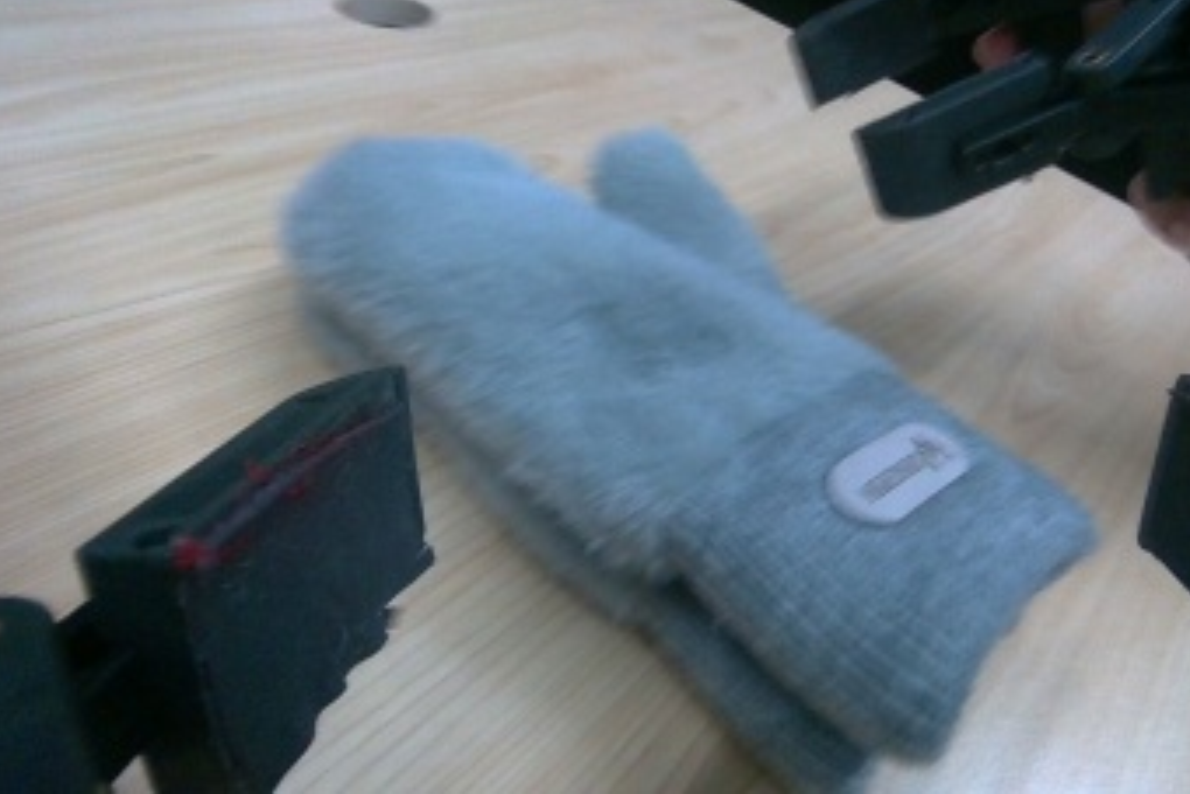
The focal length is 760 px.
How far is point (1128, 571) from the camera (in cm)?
23.2
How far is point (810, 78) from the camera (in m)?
0.226
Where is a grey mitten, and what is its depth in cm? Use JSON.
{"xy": [754, 473], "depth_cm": 16.0}
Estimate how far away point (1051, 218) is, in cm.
40.9
